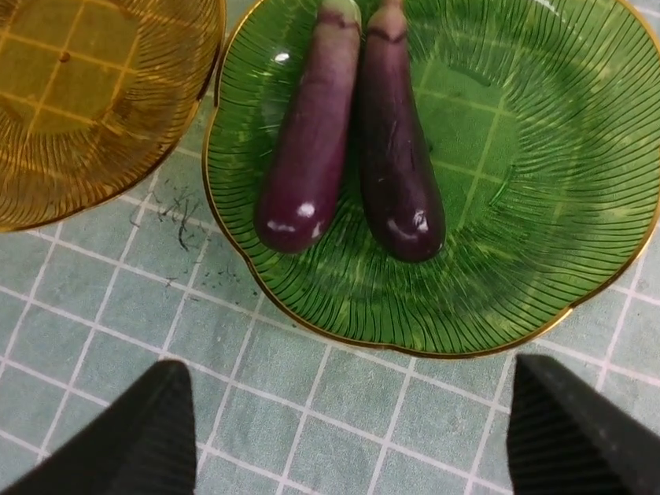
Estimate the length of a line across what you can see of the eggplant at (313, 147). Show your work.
Real span ~ 15.1 cm
Edges: (282, 253), (357, 4)
Span in pixels = sqrt((357 - 282)**2 + (253 - 4)**2) = 260 px
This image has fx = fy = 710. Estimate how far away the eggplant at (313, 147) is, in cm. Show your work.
Depth = focal length * real span / span in pixels = 710 * 15.1 / 260 = 41.2 cm
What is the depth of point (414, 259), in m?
0.383
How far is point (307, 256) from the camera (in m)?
0.416
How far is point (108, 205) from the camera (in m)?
0.452
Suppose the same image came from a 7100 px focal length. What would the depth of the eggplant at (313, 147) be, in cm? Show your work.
Depth = focal length * real span / span in pixels = 7100 * 15.1 / 260 = 412.3 cm
